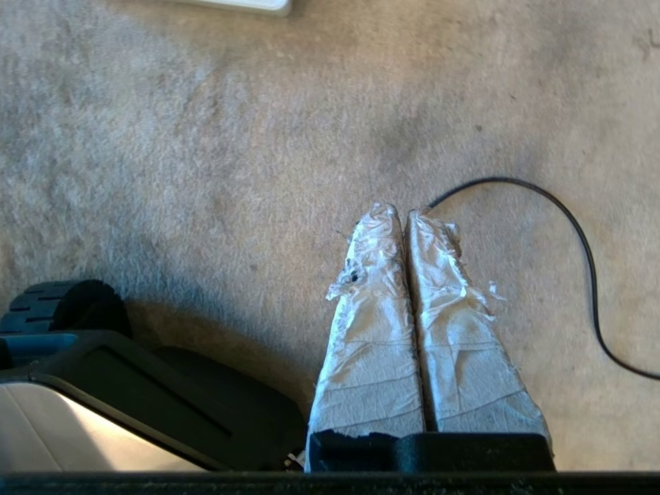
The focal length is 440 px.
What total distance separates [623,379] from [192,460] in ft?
1.720

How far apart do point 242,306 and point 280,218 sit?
12.0 cm

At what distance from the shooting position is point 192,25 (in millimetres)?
477

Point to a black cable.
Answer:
[589,255]

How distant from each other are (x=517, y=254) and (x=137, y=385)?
411 millimetres

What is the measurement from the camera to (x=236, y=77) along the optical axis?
48.6cm

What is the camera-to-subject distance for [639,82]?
1.485ft

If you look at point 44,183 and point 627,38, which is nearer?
point 627,38

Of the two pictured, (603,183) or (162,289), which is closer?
(603,183)

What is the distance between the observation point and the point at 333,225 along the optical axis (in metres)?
0.516

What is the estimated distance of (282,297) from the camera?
54.2cm

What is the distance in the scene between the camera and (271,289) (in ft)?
1.775

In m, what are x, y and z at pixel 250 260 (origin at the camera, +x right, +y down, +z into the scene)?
(-0.093, 0.016, 0.534)

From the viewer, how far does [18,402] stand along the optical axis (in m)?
0.304

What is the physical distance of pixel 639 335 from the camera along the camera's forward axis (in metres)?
0.523

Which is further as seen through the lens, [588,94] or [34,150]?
[34,150]

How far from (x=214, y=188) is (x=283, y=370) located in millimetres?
240

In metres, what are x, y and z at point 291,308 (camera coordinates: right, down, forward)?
(-0.046, 0.075, 0.545)
